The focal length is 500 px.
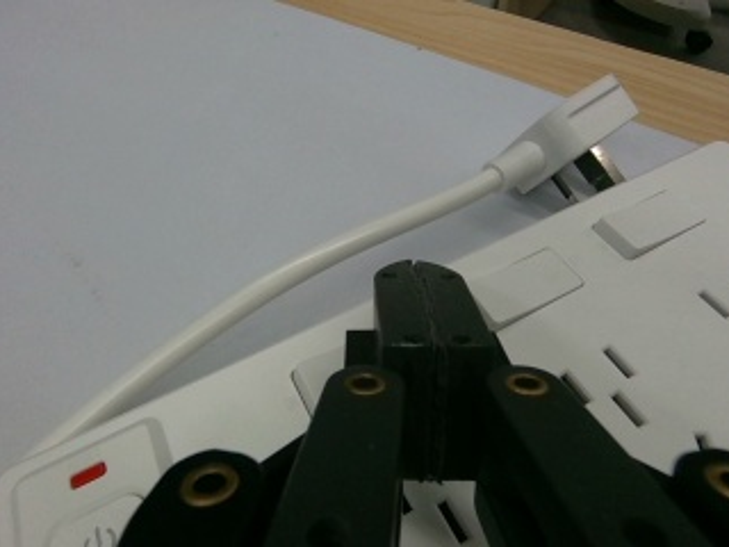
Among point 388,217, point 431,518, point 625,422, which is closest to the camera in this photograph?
point 431,518

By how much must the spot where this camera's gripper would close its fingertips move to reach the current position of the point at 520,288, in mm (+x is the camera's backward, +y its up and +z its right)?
(-8, 5, 28)

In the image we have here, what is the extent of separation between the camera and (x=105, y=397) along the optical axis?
0.394 ft

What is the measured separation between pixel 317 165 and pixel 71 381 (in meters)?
0.110

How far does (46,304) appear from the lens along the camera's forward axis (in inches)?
6.10

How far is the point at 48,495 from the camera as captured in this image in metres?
0.095

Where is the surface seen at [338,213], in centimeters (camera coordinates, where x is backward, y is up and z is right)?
(-17.6, 2.1, -0.9)

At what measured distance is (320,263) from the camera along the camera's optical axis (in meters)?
0.130

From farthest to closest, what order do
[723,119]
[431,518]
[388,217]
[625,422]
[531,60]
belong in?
1. [531,60]
2. [723,119]
3. [388,217]
4. [625,422]
5. [431,518]

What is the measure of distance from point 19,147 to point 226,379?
6.44 inches

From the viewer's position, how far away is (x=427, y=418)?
7.8cm

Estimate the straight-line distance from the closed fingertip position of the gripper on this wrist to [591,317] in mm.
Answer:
44

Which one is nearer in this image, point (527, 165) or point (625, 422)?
point (625, 422)

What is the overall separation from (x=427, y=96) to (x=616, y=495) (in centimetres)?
19.1

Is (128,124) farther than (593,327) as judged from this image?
Yes

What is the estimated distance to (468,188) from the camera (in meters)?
0.145

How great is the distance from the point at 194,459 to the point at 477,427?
4.1cm

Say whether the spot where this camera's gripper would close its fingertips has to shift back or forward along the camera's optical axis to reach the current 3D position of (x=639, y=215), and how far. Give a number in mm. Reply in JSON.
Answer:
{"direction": "forward", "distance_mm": 20}

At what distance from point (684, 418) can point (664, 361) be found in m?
0.013

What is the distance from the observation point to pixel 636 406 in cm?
10.3

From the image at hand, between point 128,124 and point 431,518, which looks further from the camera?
point 128,124

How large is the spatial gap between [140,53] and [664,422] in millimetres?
265

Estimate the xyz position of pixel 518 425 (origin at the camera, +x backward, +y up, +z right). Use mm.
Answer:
(-62, -19, 20)

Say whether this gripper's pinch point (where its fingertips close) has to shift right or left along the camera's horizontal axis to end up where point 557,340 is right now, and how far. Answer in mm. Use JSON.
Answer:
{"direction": "right", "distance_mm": 34}

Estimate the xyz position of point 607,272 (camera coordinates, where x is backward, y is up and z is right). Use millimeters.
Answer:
(-124, 0, 61)

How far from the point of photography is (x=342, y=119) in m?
0.208

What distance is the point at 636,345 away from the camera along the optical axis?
4.39 inches
